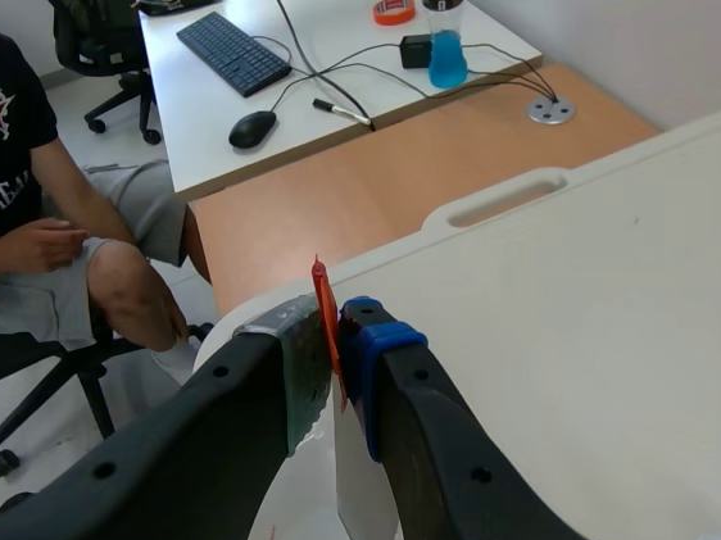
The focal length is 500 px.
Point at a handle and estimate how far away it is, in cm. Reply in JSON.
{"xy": [547, 180], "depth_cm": 41.4}
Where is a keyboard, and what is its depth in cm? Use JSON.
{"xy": [236, 57], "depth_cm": 102.0}
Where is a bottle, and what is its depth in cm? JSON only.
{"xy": [447, 69], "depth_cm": 84.9}
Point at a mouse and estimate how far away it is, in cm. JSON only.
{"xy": [250, 131], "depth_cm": 84.1}
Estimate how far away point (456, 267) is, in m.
0.361
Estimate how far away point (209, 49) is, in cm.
106.2
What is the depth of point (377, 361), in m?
0.100
